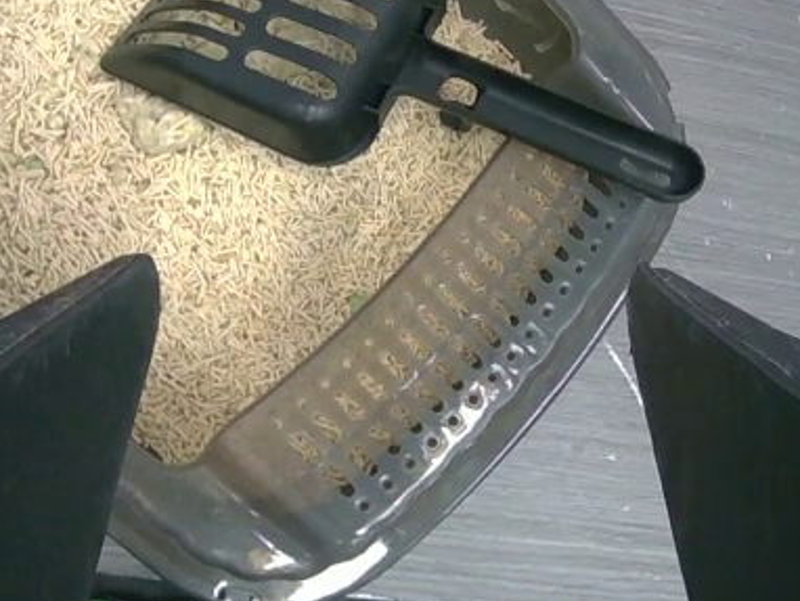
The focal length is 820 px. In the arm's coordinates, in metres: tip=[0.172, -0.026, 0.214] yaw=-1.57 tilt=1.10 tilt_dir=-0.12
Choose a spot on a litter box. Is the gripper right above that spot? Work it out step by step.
Litter box: at (371, 440)
Where the gripper would land: (283, 315)
Gap right in the image ~ 0.024 m
Gap up in the image ~ -0.043 m
Image right, in the arm's axes = (cos(yaw), sin(yaw)) = (cos(-1.57), sin(-1.57)) = (0.001, -1.000)
Image up, in the arm's axes = (-sin(yaw), cos(yaw)) = (1.000, 0.001)
Move = gap right * image right + gap up * image up = 0.024 * (0.001, -1.000) + (-0.043) * (1.000, 0.001) = (-0.043, -0.024) m
New position = tip + move = (0.172, -0.026) + (-0.043, -0.024) = (0.129, -0.050) m
Length of the move = sqrt((-0.043)**2 + (-0.024)**2) = 0.049 m
Lined up (within 0.02 m)? 0.049 >= 0.02, so no
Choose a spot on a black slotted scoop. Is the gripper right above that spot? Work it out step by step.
Black slotted scoop: at (287, 32)
Where the gripper would land: (283, 315)
Gap right in the image ~ -0.008 m
Gap up in the image ~ 0.100 m
Image right, in the arm's axes = (cos(yaw), sin(yaw)) = (cos(-1.57), sin(-1.57)) = (0.001, -1.000)
Image up, in the arm's axes = (-sin(yaw), cos(yaw)) = (1.000, 0.001)
Move = gap right * image right + gap up * image up = -0.008 * (0.001, -1.000) + 0.100 * (1.000, 0.001) = (0.100, 0.008) m
New position = tip + move = (0.172, -0.026) + (0.100, 0.008) = (0.272, -0.018) m
Length of the move = sqrt(0.100**2 + 0.008**2) = 0.100 m
Lined up (within 0.02 m)? 0.100 >= 0.02, so no
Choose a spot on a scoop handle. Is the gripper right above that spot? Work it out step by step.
Scoop handle: at (512, 105)
Where the gripper would land: (283, 315)
Gap right in the image ~ 0.074 m
Gap up in the image ~ 0.075 m
Image right, in the arm's axes = (cos(yaw), sin(yaw)) = (cos(-1.57), sin(-1.57)) = (0.001, -1.000)
Image up, in the arm's axes = (-sin(yaw), cos(yaw)) = (1.000, 0.001)
Move = gap right * image right + gap up * image up = 0.074 * (0.001, -1.000) + 0.075 * (1.000, 0.001) = (0.075, -0.074) m
New position = tip + move = (0.172, -0.026) + (0.075, -0.074) = (0.247, -0.100) m
Length of the move = sqrt(0.075**2 + (-0.074)**2) = 0.105 m
Lined up (within 0.02 m)? 0.105 >= 0.02, so no
